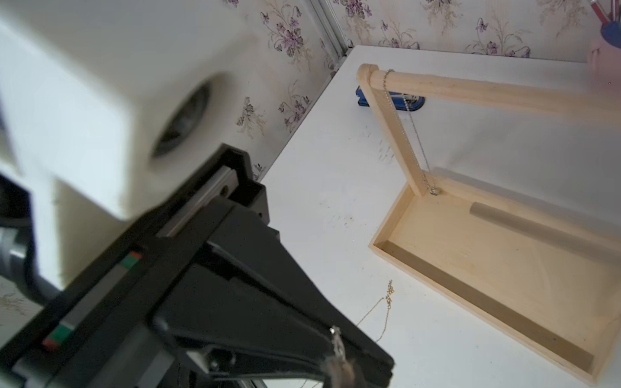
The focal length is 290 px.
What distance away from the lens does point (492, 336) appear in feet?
1.119

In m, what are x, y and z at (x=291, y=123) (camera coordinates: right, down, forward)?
(-0.050, -0.185, 0.852)

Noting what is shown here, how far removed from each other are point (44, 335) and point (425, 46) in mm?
756

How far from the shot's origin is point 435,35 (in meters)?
0.623

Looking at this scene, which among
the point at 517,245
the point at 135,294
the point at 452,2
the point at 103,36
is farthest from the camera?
the point at 452,2

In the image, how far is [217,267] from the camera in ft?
0.352

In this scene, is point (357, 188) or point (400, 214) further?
point (357, 188)

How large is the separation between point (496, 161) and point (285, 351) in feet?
1.570

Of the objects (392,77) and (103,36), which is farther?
(392,77)

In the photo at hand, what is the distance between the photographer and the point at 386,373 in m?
0.101

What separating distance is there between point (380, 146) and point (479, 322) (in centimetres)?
35.1

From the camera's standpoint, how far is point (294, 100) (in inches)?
33.00

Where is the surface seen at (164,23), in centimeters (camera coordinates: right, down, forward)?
(-2.1, -2.3, 4.6)

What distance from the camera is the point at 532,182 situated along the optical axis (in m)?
0.401

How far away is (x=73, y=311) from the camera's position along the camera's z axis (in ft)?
0.291

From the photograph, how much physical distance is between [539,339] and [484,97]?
0.281 metres

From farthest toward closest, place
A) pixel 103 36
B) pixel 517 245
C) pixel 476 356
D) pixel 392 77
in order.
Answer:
pixel 517 245, pixel 476 356, pixel 392 77, pixel 103 36

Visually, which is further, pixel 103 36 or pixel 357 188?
pixel 357 188

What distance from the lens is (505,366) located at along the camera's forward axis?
1.050 feet

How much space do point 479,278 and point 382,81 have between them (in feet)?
0.920

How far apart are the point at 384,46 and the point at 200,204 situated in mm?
756

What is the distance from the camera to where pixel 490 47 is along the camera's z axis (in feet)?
1.837

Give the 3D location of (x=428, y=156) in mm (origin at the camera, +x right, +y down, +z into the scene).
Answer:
(218, -63, 519)
